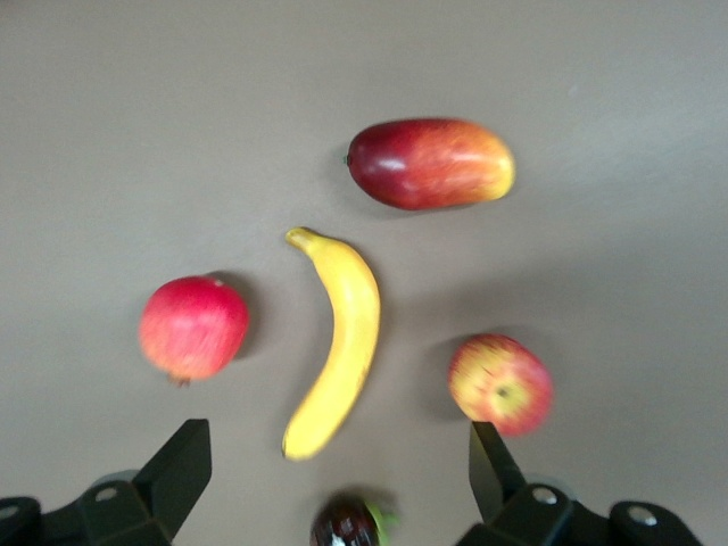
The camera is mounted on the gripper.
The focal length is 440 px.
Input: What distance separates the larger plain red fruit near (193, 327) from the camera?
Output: 31cm
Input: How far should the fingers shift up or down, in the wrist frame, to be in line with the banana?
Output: up: 5cm
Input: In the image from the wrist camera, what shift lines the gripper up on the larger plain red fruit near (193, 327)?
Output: left: 11cm, then up: 1cm
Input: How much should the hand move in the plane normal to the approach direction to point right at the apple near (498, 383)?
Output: right: 10cm, then down: 3cm
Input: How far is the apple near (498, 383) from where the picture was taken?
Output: 31cm
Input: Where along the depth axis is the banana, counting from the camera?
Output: 34cm
